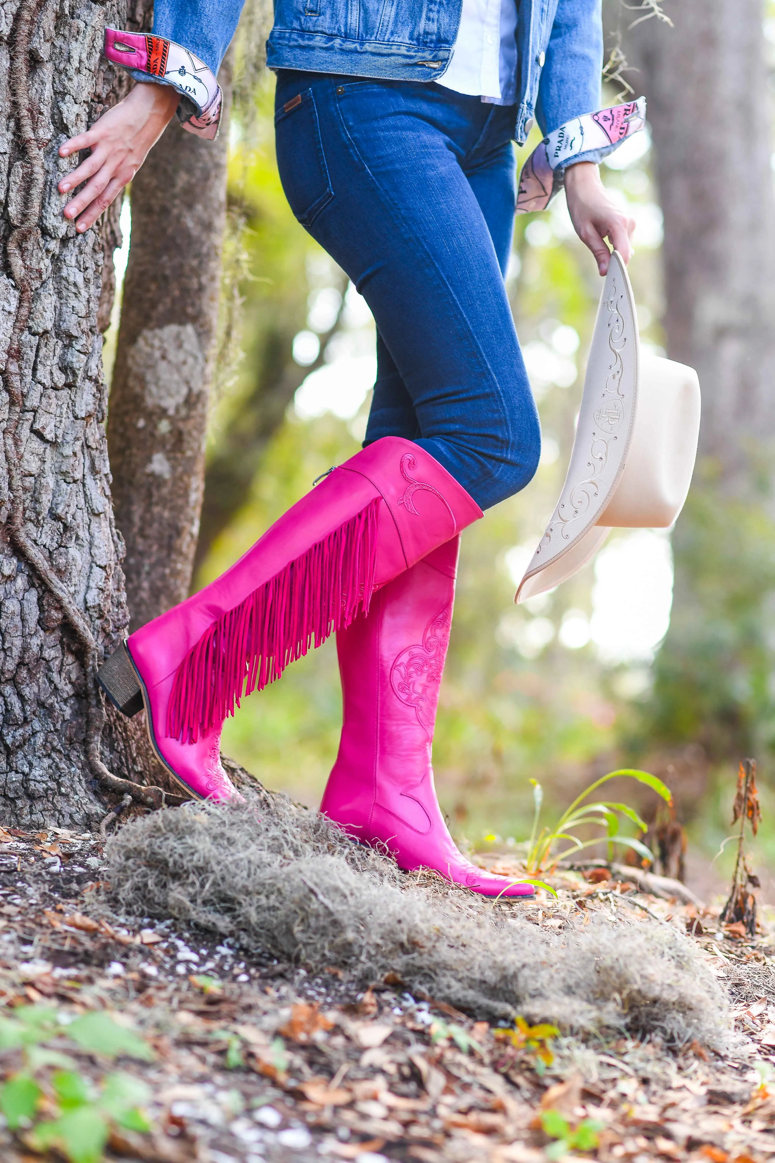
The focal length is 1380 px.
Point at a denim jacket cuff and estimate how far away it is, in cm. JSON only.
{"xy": [575, 150], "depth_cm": 165.9}
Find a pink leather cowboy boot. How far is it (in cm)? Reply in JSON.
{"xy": [283, 600], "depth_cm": 155.0}
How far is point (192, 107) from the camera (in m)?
1.54
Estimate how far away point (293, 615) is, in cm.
155.2
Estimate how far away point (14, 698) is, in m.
1.57
